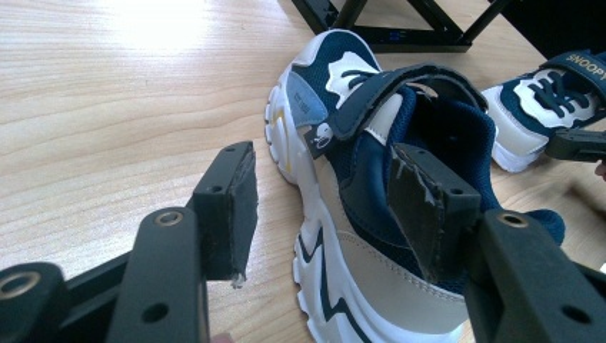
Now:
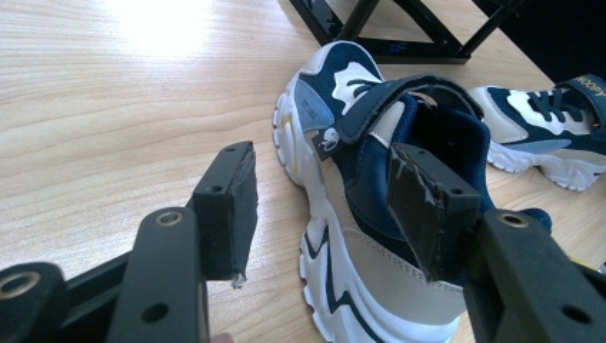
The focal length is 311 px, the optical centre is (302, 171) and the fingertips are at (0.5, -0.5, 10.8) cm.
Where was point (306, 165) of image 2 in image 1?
[299, 162]
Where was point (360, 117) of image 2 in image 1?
[355, 111]
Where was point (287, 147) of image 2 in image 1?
[280, 144]
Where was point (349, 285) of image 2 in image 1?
[345, 291]
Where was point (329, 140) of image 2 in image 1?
[322, 136]
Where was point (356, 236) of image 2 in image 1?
[351, 240]
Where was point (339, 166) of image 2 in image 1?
[333, 164]
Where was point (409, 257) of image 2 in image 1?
[408, 264]
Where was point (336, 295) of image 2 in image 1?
[331, 301]
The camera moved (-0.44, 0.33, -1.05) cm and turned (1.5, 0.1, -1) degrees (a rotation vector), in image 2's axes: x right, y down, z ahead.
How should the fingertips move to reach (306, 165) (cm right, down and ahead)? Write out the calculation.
In image 1: (299, 162)
Lens distortion: small
Without the rotation = (299, 162) rotated by (-1.5, -0.1, 1) degrees = (299, 170)
Parallax in x = 299 − 306 = -7 px, too small to triangulate
Depth by eye ≈ 18.8 cm
Right of the camera = (x − centre x) × depth ÷ focal length = (306 − 302) × 18.8 ÷ 311 = 0.2 cm
Down from the camera = (y − centre y) × depth ÷ focal length = (165 − 171) × 18.8 ÷ 311 = -0.4 cm
Offset = (right, down, depth) − fingertips = (0.2, -0.4, 18.8) − (0.5, -0.5, 10.8) = (-0.3, 0.1, 8.0) cm
Between the fingers? no
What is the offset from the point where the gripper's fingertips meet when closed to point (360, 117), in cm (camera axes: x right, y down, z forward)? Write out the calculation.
In image 1: (355, 111)
Lens distortion: small
Without the rotation = (355, 111) rotated by (-1.5, -0.1, 1) degrees = (355, 120)
Parallax in x = 355 − 360 = -5 px, too small to triangulate
Depth by eye ≈ 14.7 cm
Right of the camera = (x − centre x) × depth ÷ focal length = (360 − 302) × 14.7 ÷ 311 = 2.7 cm
Down from the camera = (y − centre y) × depth ÷ focal length = (117 − 171) × 14.7 ÷ 311 = -2.6 cm
Offset = (right, down, depth) − fingertips = (2.7, -2.6, 14.7) − (0.5, -0.5, 10.8) = (2.2, -2.1, 3.9) cm
Between the fingers? no
